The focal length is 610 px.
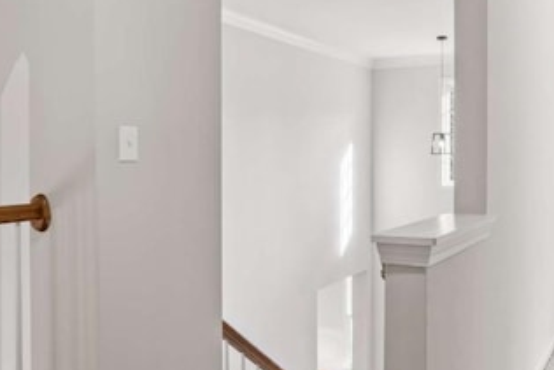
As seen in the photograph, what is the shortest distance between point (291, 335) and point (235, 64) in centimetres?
276

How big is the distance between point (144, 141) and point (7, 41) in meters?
0.59

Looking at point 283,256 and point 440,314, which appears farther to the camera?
point 283,256

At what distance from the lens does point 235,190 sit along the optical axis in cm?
556

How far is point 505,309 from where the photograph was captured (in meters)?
2.29

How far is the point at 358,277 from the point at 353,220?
83 centimetres

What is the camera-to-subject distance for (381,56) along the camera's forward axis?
7.73 meters

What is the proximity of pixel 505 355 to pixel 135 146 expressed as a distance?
62.6 inches

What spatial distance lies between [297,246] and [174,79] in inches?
171

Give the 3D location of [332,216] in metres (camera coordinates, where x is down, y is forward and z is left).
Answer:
(0.37, 7.09, -0.66)

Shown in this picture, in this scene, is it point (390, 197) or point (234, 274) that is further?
point (390, 197)

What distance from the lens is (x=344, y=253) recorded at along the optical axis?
290 inches

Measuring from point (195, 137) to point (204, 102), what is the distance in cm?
15

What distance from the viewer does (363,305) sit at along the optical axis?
7.61m

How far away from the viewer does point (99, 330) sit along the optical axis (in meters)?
2.04

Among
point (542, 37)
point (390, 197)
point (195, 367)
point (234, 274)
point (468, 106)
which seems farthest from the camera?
point (390, 197)

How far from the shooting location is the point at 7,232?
2504 millimetres

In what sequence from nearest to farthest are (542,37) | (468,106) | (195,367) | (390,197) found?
(468,106), (195,367), (542,37), (390,197)

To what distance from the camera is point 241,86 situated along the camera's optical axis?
220 inches

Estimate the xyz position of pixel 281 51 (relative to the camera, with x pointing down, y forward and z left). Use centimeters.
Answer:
(-135, 615, -6)

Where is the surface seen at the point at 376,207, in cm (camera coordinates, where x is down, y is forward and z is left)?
(30, 798, -133)

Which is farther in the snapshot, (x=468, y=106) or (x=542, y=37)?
(x=542, y=37)

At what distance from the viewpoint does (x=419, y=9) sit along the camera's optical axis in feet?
16.5
